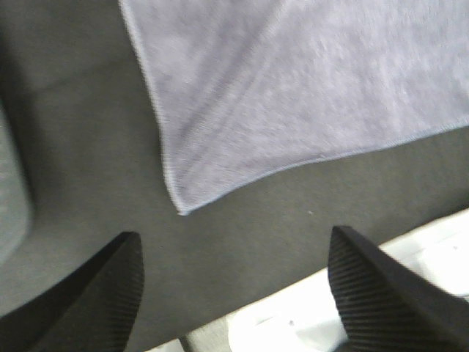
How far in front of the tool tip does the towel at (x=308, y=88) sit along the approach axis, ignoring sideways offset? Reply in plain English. In the gripper's forward direction, the gap from the tips to the towel at (x=308, y=88) measures 0.214 meters.
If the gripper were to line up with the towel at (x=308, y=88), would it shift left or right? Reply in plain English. Aligning the TCP with the towel at (x=308, y=88) requires a shift to the right.
